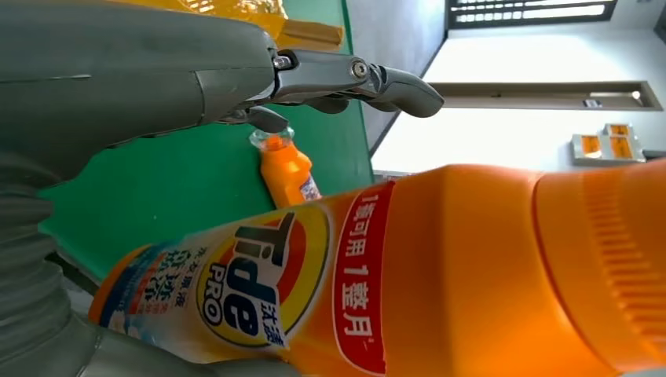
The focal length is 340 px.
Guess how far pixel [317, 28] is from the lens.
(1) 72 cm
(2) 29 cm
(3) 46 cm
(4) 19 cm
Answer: (3)
